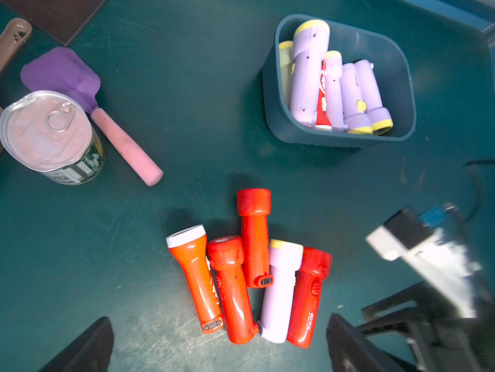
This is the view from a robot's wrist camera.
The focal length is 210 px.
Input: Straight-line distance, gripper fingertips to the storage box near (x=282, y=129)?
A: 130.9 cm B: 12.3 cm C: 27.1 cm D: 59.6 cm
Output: C
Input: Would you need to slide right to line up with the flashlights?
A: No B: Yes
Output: B
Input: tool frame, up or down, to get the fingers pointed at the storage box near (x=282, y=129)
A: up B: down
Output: A
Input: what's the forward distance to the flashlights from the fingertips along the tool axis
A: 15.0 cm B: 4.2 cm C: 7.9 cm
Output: A
